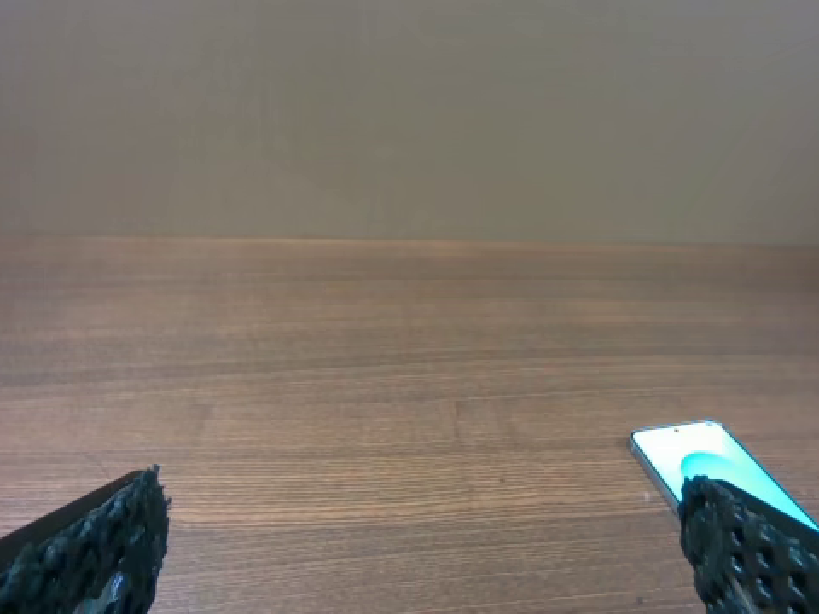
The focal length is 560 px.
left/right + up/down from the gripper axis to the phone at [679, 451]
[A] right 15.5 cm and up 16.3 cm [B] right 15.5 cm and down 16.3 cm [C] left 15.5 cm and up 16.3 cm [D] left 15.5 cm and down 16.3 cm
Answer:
[B]
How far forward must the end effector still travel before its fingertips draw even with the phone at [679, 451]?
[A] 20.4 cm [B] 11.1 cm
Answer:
[A]
